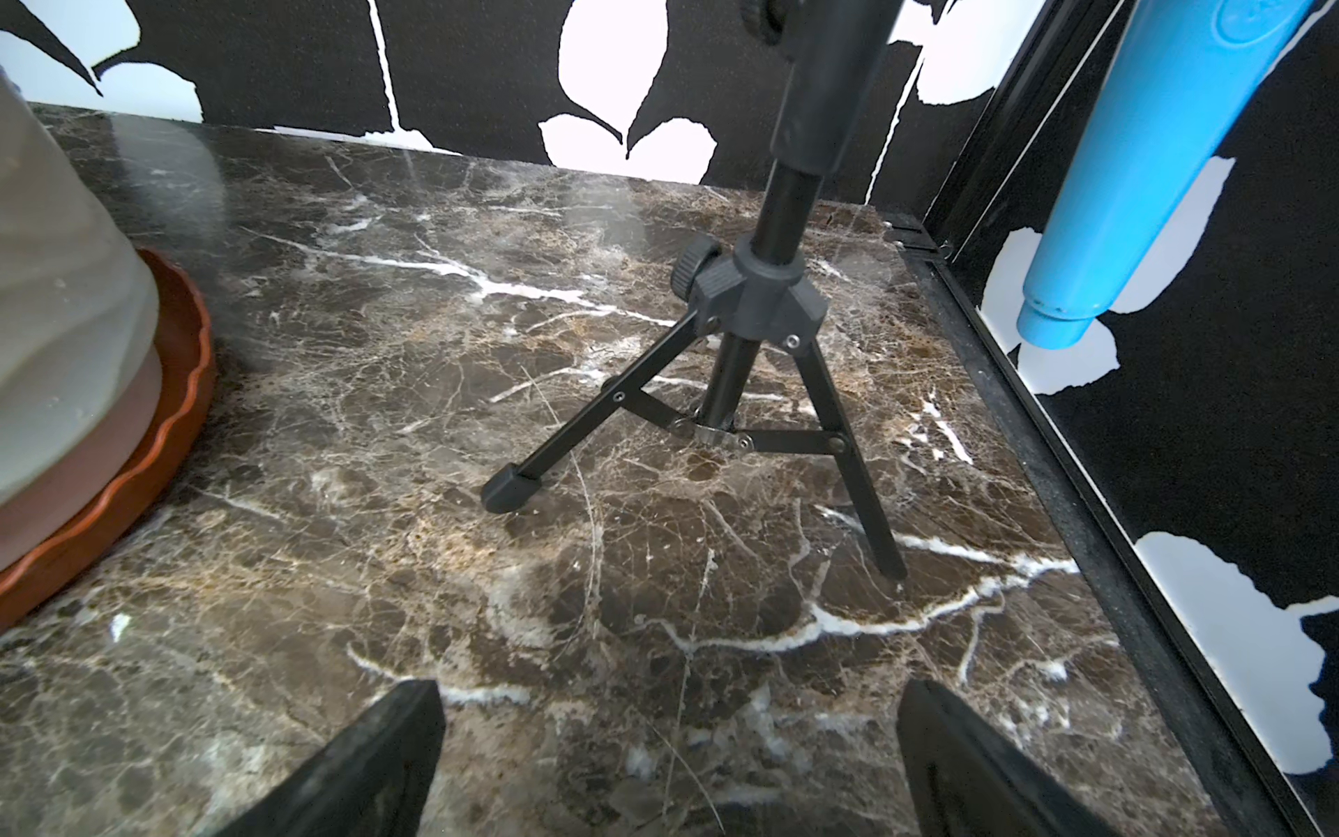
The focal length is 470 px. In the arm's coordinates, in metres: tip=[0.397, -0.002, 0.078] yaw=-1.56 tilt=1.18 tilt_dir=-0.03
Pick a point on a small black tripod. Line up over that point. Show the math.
Small black tripod: pixel (750, 298)
Going straight down, the gripper lands at: (643, 757)
Error right in the picture ~ 0.023 m
Error up in the picture ~ 0.101 m
Picture right, in the arm's axes = (cos(yaw), sin(yaw)) = (cos(-1.56), sin(-1.56)) = (0.011, -1.000)
Picture up, in the arm's axes = (-sin(yaw), cos(yaw)) = (1.000, 0.011)
Move = error right * picture right + error up * picture up = 0.023 * (0.011, -1.000) + 0.101 * (1.000, 0.011) = (0.101, -0.022) m
Target = tip + move = (0.397, -0.002) + (0.101, -0.022) = (0.498, -0.024) m
Distance to move = sqrt(0.101**2 + (-0.022)**2) = 0.103 m
Lined up before the move (within 0.02 m)? 0.103 >= 0.02, so no
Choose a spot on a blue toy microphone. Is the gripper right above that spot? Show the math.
Blue toy microphone: pixel (1197, 54)
Going straight down, the gripper lands at: (643, 757)
Error right in the picture ~ 0.124 m
Error up in the picture ~ 0.122 m
Picture right, in the arm's axes = (cos(yaw), sin(yaw)) = (cos(-1.56), sin(-1.56)) = (0.011, -1.000)
Picture up, in the arm's axes = (-sin(yaw), cos(yaw)) = (1.000, 0.011)
Move = error right * picture right + error up * picture up = 0.124 * (0.011, -1.000) + 0.122 * (1.000, 0.011) = (0.123, -0.123) m
Target = tip + move = (0.397, -0.002) + (0.123, -0.123) = (0.520, -0.125) m
Distance to move = sqrt(0.123**2 + (-0.123)**2) = 0.174 m
Lined up (within 0.02 m)? 0.174 >= 0.02, so no
